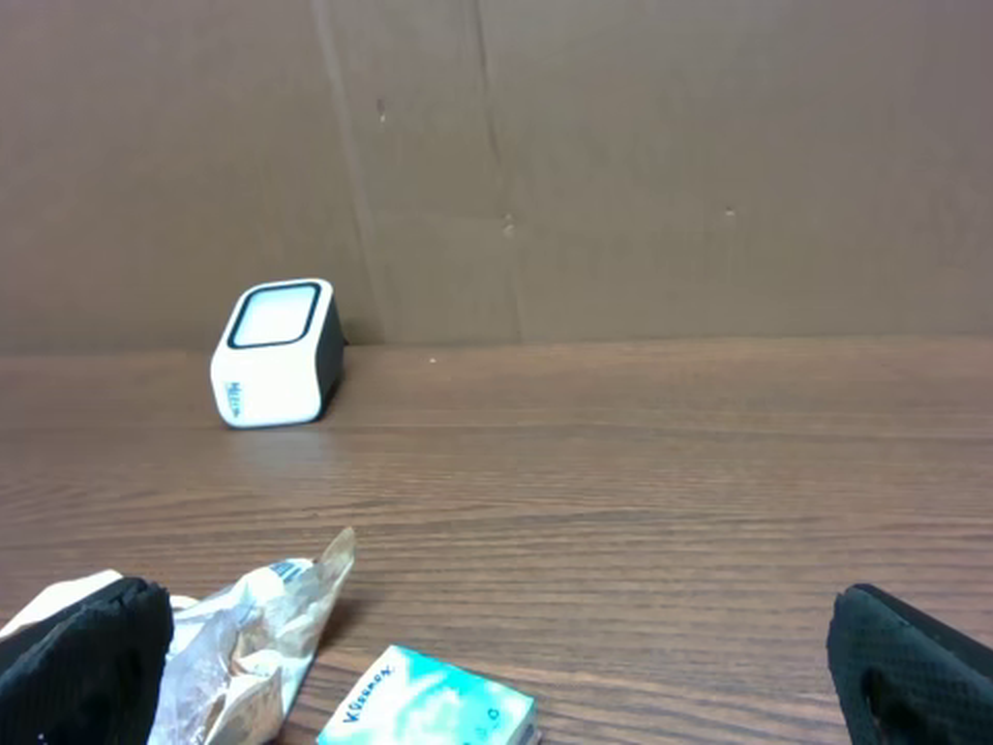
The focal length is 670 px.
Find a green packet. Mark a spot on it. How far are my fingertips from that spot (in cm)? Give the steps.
Where the fingertips would meet: at (509, 616), depth ≈ 9.5 cm
Green packet: at (418, 702), depth ≈ 26.5 cm
Forward = object depth - fingertip depth = 26.5 - 9.5 = 17.0 cm
Right of the fingertips ≈ -3.6 cm
Down from the fingertips ≈ 9.7 cm
Straight-line distance = √(forward² + right² + down²) = √(17.0² + (-3.6)² + 9.7²) = 19.9 cm
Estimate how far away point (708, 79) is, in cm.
51.7
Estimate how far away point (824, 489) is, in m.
0.396
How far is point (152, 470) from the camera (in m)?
0.518
